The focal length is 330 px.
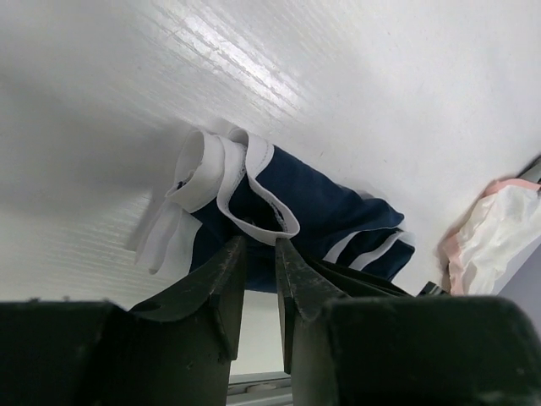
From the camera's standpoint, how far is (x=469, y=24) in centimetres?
21.5

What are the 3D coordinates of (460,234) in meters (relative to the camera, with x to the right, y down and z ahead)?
(0.207, 0.030, 0.362)

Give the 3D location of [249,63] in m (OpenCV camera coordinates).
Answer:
(-0.010, -0.065, 0.149)

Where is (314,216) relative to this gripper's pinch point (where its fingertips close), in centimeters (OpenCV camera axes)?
(3.1, -1.1, 5.3)

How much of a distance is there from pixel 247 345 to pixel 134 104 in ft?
0.668

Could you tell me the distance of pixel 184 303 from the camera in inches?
3.07

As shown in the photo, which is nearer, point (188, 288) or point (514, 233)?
point (188, 288)

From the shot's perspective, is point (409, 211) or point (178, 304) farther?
point (409, 211)

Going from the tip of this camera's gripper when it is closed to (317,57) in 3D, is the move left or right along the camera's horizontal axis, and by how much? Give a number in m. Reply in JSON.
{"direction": "right", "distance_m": 0.028}

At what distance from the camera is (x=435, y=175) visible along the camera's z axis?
29.1 centimetres

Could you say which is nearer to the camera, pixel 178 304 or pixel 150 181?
pixel 178 304

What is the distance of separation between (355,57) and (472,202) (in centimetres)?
26.6

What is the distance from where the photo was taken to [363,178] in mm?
237

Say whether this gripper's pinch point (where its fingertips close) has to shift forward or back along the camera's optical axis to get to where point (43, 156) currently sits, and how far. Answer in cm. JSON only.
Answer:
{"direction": "back", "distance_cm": 2.5}

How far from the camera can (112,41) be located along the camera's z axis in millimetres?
118

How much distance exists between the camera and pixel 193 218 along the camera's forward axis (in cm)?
16.8

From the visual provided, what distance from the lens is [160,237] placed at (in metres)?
0.164

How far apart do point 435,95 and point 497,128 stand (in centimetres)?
12.3

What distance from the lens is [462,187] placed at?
1.088 ft

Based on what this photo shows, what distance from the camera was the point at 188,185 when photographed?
0.143m

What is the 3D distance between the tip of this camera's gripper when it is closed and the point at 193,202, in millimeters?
36

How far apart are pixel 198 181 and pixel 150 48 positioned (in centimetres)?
5.4

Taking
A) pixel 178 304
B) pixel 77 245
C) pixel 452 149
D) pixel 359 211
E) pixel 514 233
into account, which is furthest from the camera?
pixel 514 233

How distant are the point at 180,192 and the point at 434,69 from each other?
0.186 meters

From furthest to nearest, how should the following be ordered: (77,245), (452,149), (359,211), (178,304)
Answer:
(452,149)
(359,211)
(77,245)
(178,304)

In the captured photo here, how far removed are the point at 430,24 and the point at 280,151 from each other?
124 mm

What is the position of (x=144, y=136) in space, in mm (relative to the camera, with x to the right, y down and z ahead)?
(-55, -30, 141)
